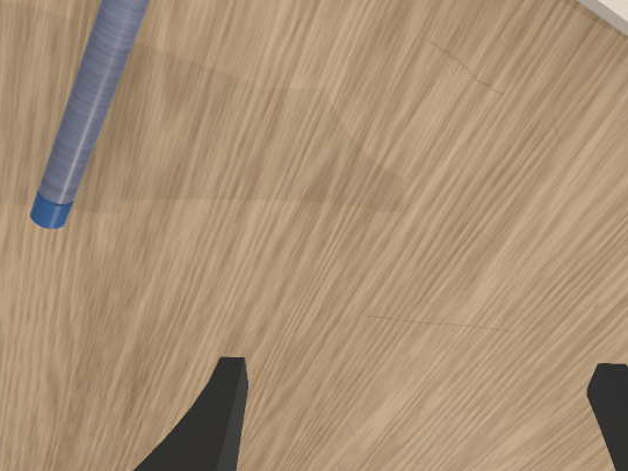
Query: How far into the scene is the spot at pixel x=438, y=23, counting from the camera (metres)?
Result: ~0.142 m
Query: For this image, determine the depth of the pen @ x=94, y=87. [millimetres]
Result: ~143 mm
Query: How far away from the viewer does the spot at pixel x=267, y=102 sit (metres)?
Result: ~0.155 m
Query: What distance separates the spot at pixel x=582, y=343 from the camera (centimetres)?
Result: ~20.3 cm
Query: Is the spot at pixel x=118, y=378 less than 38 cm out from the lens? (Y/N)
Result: Y
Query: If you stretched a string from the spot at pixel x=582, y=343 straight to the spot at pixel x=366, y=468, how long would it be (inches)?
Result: ~4.5 in
